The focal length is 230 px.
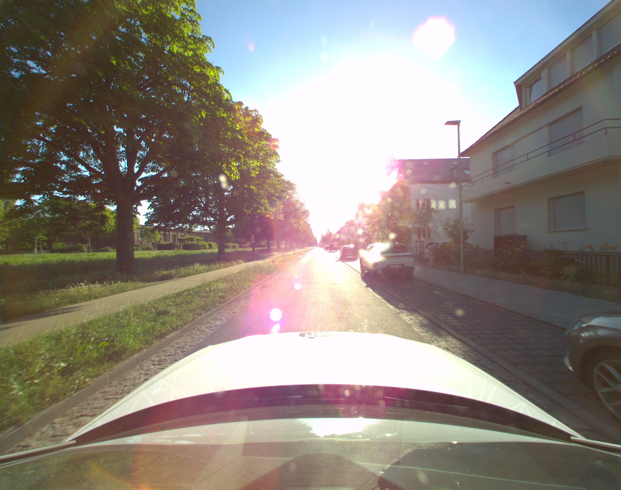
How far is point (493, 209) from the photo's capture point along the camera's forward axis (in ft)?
41.9

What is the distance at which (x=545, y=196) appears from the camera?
9855mm

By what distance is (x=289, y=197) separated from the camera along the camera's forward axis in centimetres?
3792

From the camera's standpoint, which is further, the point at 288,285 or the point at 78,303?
the point at 288,285

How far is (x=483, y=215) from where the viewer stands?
13.6 metres

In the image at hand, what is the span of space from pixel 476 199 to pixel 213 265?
16.0m

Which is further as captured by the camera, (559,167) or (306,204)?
(306,204)

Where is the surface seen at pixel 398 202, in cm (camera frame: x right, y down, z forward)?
(930, -450, 2572)

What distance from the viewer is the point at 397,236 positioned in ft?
81.0

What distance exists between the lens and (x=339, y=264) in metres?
19.1

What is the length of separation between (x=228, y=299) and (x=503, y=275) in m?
9.69

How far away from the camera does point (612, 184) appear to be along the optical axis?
25.0 ft

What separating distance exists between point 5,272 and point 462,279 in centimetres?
1967

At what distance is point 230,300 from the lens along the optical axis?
6.63 metres

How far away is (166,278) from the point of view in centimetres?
1022

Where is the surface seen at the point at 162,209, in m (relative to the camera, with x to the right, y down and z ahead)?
(-9.92, -2.16, 15.11)

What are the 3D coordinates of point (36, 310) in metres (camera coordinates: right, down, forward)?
(-6.20, 1.48, 5.18)

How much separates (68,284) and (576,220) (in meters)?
18.5

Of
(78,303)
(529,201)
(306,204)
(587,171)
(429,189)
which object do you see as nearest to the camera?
(78,303)

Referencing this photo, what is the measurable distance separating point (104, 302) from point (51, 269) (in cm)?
945

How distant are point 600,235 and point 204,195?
1868 centimetres

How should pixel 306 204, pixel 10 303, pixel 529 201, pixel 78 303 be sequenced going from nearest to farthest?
pixel 10 303 → pixel 78 303 → pixel 529 201 → pixel 306 204

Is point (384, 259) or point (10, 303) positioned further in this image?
point (384, 259)
